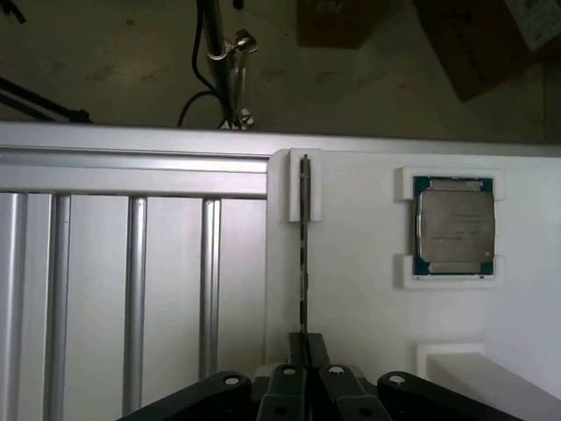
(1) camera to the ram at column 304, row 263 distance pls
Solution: 17.9 cm
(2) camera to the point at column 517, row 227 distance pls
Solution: 19.5 cm
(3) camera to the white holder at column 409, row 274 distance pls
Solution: 17.9 cm
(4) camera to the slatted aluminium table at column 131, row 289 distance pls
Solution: 18.5 cm
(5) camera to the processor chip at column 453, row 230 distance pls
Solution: 17.8 cm
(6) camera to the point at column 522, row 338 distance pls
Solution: 19.2 cm
